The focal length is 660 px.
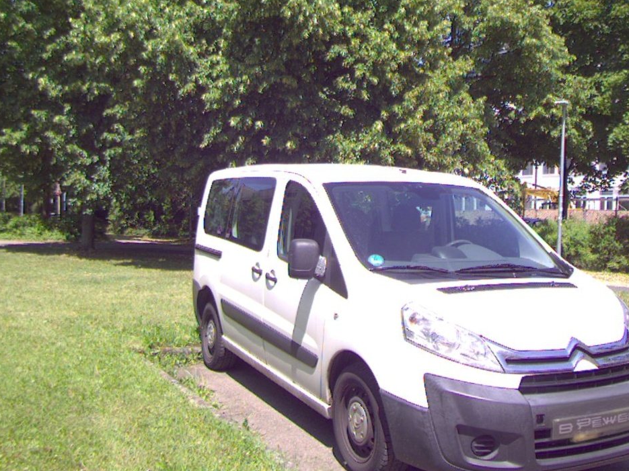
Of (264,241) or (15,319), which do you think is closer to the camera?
(264,241)

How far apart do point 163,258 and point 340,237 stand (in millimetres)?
14124

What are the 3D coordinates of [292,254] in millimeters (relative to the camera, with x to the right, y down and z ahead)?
(-144, 120, 4280)

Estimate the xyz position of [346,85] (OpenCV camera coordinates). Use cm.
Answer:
(63, -289, 1323)

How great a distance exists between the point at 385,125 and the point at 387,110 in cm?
61

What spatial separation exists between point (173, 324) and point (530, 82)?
15.1 m

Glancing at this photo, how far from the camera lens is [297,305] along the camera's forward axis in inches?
174

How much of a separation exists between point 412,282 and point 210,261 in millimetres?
2848

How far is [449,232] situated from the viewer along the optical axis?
586 centimetres

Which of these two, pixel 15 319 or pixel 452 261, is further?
pixel 15 319

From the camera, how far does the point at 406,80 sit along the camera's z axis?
14.6 meters

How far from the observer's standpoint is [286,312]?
4637mm

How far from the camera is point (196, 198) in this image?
709 cm

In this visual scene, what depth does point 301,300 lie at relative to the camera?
14.5 ft

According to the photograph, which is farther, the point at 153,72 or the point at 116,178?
the point at 116,178

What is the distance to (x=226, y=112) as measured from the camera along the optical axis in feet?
41.7

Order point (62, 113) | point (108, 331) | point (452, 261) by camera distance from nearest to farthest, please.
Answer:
1. point (452, 261)
2. point (108, 331)
3. point (62, 113)

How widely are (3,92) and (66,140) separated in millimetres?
3182

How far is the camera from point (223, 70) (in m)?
12.8

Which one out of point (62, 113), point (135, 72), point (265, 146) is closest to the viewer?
point (135, 72)

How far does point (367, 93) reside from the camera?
13051mm

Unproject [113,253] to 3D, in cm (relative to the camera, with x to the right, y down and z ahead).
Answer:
(-559, 49, 1851)

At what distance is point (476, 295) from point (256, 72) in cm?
970
